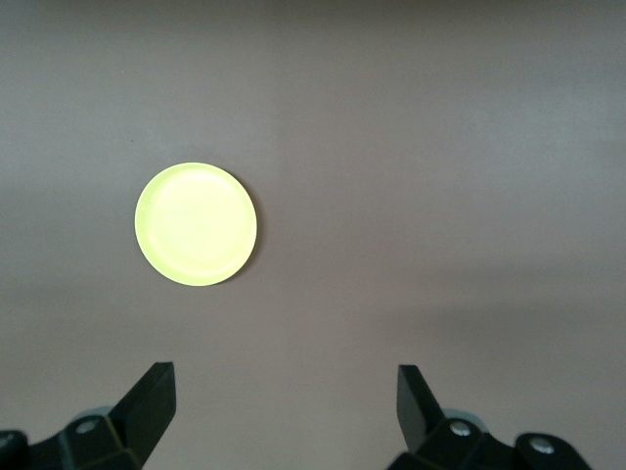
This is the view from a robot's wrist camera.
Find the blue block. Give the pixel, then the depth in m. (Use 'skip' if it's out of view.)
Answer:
skip
